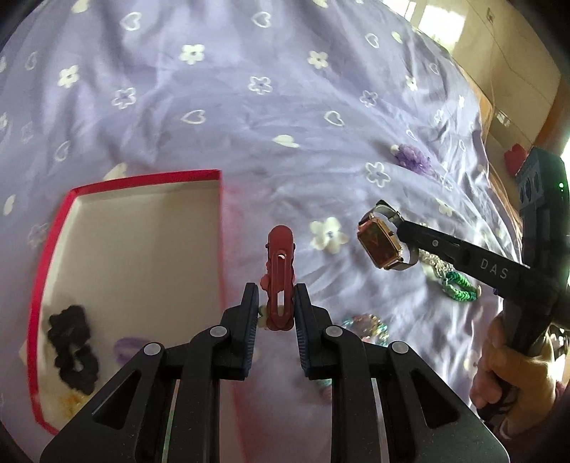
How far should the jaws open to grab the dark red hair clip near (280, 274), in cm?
About 1.9 cm.
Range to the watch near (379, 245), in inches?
About 5.5 in.
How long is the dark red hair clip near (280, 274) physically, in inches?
About 2.4 in.
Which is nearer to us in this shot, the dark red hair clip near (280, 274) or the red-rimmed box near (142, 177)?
The dark red hair clip.
